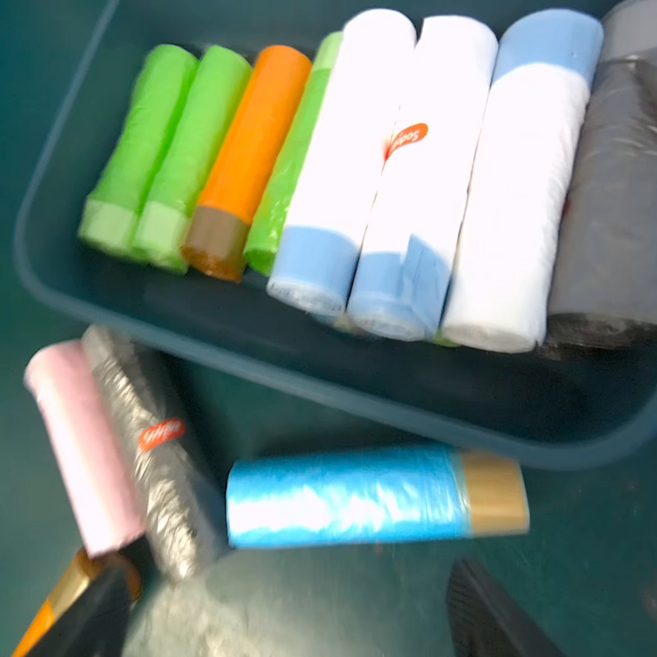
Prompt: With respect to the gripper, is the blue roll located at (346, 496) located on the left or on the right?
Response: Right

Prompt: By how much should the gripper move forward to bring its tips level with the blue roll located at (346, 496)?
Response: 4.0 inches

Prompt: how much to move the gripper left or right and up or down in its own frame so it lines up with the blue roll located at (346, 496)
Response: Right: 1.4 inches, then down: 2.6 inches

